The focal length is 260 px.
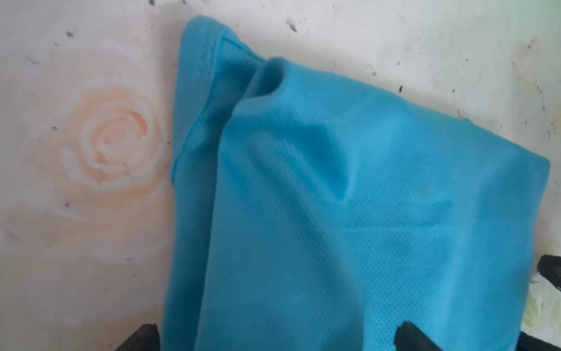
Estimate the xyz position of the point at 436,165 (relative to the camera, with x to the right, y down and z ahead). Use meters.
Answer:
(0.074, -0.004, 0.126)

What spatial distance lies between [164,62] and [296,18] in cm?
6.3

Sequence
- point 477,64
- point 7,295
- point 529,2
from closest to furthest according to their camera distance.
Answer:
point 7,295 < point 477,64 < point 529,2

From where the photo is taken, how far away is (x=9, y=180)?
8.5 centimetres

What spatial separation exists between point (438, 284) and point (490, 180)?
6.4 centimetres

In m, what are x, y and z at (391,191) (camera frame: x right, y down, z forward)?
(0.049, 0.007, 0.117)

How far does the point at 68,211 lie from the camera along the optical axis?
91mm

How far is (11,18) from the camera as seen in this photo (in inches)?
3.35

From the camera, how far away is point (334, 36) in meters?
0.134

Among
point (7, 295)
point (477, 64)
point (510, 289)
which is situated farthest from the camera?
point (477, 64)

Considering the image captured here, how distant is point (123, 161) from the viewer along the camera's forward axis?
9.8 cm

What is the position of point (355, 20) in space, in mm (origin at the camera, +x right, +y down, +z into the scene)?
(38, -74, 139)

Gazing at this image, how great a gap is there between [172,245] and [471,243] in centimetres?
14.9

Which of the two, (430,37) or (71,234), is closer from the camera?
(71,234)

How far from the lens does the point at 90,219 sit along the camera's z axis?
9.4cm

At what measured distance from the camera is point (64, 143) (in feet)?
0.297

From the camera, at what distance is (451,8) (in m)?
0.170

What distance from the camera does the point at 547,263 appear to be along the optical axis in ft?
0.677

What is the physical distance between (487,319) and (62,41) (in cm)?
22.9

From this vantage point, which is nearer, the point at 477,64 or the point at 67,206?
the point at 67,206

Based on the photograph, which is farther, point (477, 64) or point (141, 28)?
point (477, 64)

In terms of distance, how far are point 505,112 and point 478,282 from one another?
126mm
